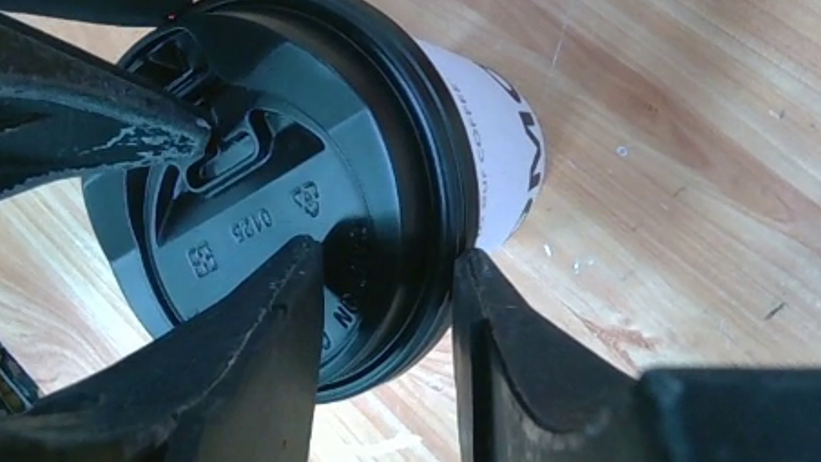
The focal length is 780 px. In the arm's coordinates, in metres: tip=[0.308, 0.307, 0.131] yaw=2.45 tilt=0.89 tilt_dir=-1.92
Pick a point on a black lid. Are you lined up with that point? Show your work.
Black lid: pixel (338, 162)
Spot straight below the gripper: (387, 256)
Offset right in the picture ≈ -0.007 m
Offset up in the picture ≈ 0.018 m
Picture right, in the arm's axes = (cos(yaw), sin(yaw)) = (cos(2.45), sin(2.45)) = (-0.770, 0.638)
Picture up, in the arm's axes = (-sin(yaw), cos(yaw)) = (-0.638, -0.770)
Move = offset right · picture right + offset up · picture up = -0.007 · (-0.770, 0.638) + 0.018 · (-0.638, -0.770) = (-0.006, -0.018) m
New position = tip + move = (0.308, 0.307) + (-0.006, -0.018) = (0.302, 0.289) m
Distance to move = √((-0.006)² + (-0.018)²) = 0.019 m
Lined up (within 0.02 m)? 0.019 < 0.02, so yes
